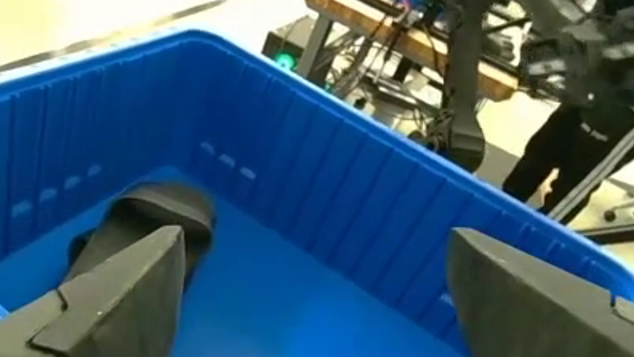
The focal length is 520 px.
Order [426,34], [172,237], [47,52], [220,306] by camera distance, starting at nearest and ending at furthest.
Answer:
[172,237], [220,306], [426,34], [47,52]

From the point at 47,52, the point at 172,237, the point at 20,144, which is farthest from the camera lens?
the point at 47,52

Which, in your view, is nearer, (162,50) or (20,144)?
(20,144)

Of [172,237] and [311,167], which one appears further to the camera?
[311,167]

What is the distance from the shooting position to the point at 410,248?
0.598 m

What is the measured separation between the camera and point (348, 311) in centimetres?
61.4

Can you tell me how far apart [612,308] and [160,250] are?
0.228 ft

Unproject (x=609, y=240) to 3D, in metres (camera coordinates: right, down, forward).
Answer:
(0.396, 0.084, 0.733)

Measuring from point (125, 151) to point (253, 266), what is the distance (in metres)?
0.200

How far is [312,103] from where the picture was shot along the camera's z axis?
585 millimetres

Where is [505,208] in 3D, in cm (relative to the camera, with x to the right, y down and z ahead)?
(18.9, 3.0, 53.8)

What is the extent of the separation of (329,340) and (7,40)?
2.483m

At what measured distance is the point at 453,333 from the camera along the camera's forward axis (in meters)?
0.616

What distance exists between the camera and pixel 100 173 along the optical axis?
0.561 meters

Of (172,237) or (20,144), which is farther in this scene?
(20,144)

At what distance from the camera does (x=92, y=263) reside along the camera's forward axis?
0.421 meters

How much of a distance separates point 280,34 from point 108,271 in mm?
2387

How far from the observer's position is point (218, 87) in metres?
0.630

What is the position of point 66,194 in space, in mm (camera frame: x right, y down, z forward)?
(-263, 17, 526)

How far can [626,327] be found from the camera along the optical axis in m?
0.068

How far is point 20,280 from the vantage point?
1.561 ft

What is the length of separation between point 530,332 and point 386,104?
264.0 cm

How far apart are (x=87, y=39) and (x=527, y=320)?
294.6cm
